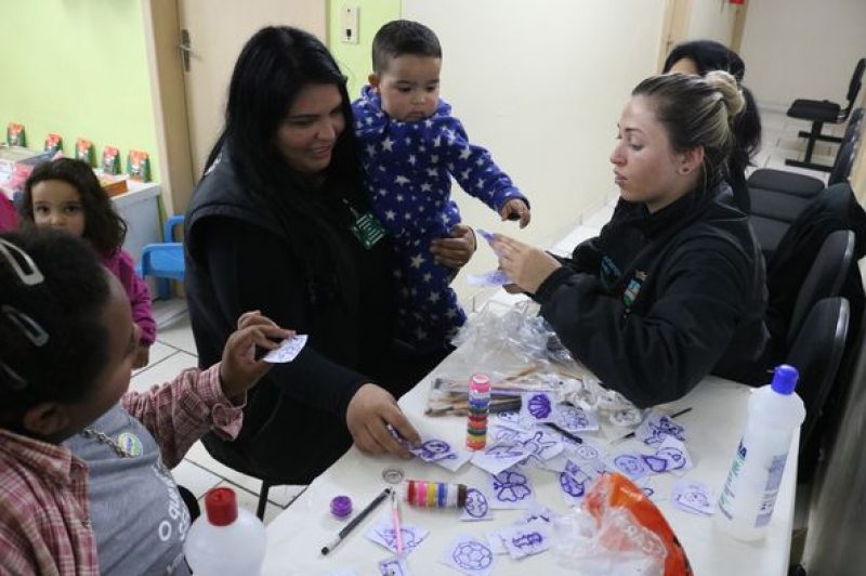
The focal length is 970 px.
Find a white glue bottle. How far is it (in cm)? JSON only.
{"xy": [761, 457], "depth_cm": 126.1}
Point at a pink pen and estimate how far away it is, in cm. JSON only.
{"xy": [396, 521], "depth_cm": 132.8}
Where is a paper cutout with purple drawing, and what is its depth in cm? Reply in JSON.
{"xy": [658, 429], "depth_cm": 155.2}
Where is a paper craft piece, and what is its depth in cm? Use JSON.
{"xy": [391, 535], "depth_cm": 131.0}
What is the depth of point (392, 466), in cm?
144.0
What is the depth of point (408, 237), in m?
2.087
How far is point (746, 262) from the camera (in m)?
1.528
